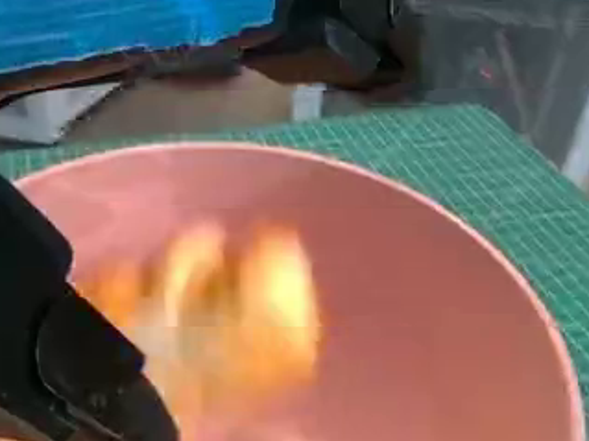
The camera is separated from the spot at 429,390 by 25.9cm.
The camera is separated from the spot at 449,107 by 51.7cm.
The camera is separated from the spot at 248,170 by 28.9cm.
